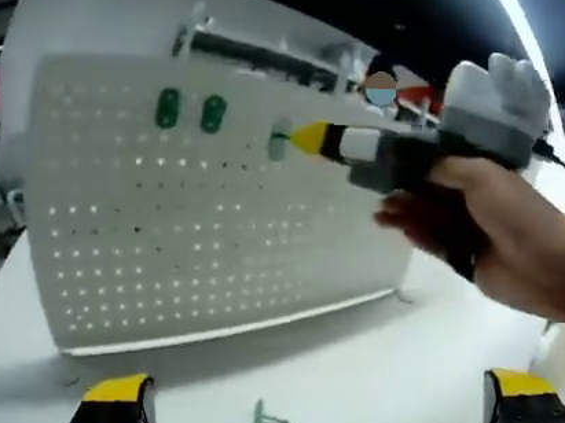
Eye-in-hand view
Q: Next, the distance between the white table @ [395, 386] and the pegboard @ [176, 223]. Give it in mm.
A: 375
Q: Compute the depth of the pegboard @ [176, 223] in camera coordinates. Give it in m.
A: 0.335
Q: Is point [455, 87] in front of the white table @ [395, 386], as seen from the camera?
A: Yes
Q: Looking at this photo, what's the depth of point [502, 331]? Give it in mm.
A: 499
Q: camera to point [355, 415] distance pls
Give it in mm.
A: 293
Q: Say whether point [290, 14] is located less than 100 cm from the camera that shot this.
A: No
